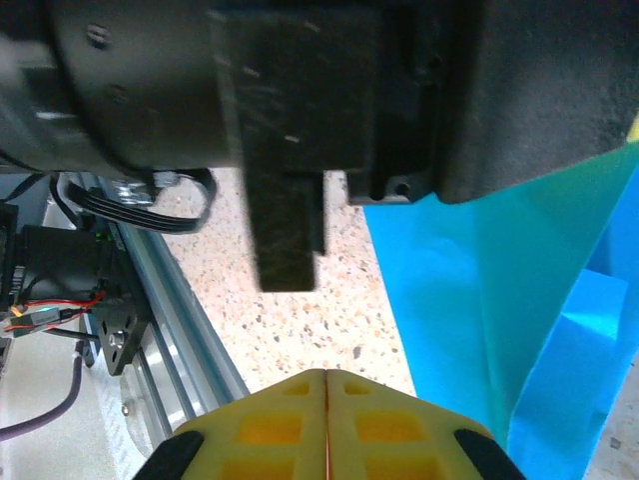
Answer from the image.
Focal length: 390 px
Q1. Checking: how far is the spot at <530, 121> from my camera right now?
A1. Around 7.2cm

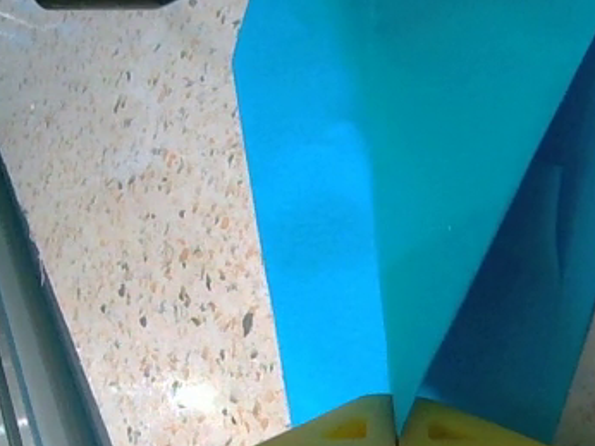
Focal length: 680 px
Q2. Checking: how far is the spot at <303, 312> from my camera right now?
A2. Around 12.5cm

